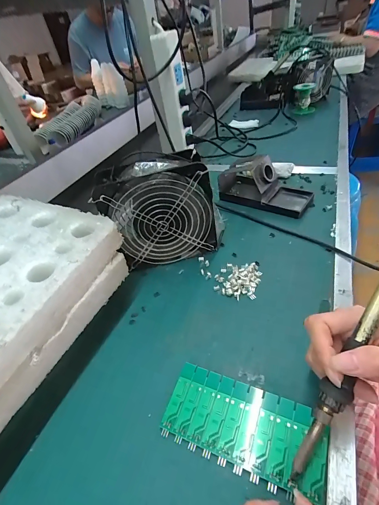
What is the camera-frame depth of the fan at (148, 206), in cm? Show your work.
Edges: (89, 201), (213, 201)
True span across the view ~ 18.0 cm
Span in the image = 213 - 89 = 124 px
Focal length ~ 270 px
Depth = focal length * true span / span in the image = 270 * 18.0 / 124 = 39.2 cm
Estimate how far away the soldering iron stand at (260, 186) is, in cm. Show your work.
Edges: (218, 175), (313, 199)
True span across the view ~ 17.7 cm
Span in the image = sqrt((313 - 218)**2 + (199 - 175)**2) = 98 px
Depth = focal length * true span / span in the image = 270 * 17.7 / 98 = 48.8 cm
